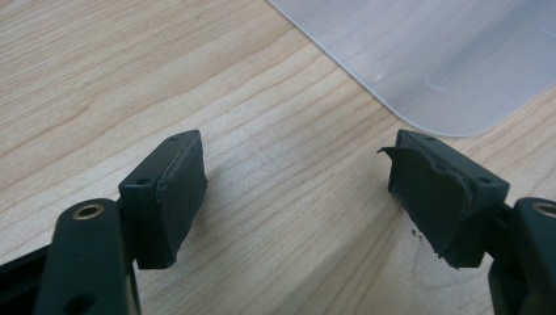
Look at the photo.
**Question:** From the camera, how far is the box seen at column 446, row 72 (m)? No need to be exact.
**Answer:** Approximately 0.13 m.

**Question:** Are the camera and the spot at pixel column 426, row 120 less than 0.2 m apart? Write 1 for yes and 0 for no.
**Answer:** 1

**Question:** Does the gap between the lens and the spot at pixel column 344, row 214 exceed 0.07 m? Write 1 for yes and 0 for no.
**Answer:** 1

